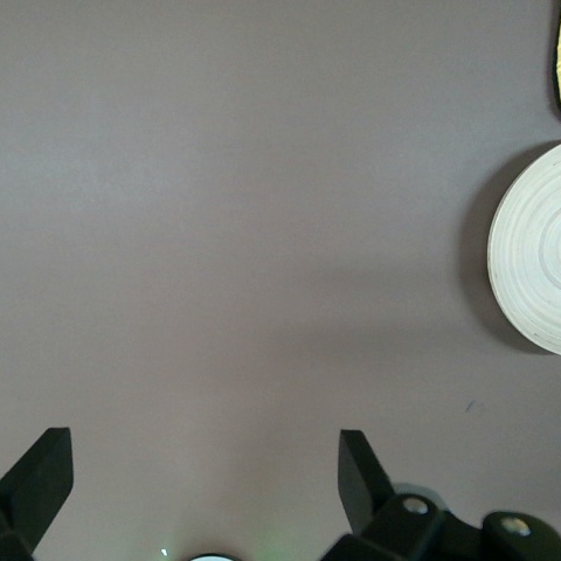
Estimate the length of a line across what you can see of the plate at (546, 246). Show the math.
Real size ≈ 25.8 cm
Edges: (545, 153), (545, 348)
Size in the image = 348 - 153 = 195 px
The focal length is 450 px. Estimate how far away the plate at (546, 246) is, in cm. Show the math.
Depth = focal length * real size / size in the image = 450 * 25.8 / 195 = 59.5 cm
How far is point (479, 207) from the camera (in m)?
0.624
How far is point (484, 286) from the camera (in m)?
0.641
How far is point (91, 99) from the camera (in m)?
0.603
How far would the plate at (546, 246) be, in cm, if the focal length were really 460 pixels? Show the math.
Depth = focal length * real size / size in the image = 460 * 25.8 / 195 = 60.9 cm
